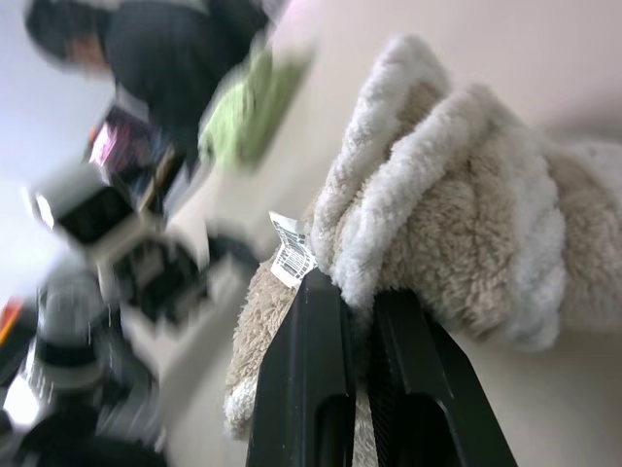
Euclidean the small white tag @ 293,254–the spot at pixel 125,360 (centimetres) = 19
the small white tag @ 293,254 depth estimate (centimetres) = 12
depth to the spot at pixel 125,360 (centimetres) = 25
the spot at pixel 540,234 camera distance (centimetres) = 7
distance camera to the spot at pixel 81,187 (centimetres) = 22
direct distance the spot at pixel 79,326–the spot at pixel 406,448 (centimetres) = 32
the spot at pixel 406,448 distance from viewpoint (centimetres) = 6
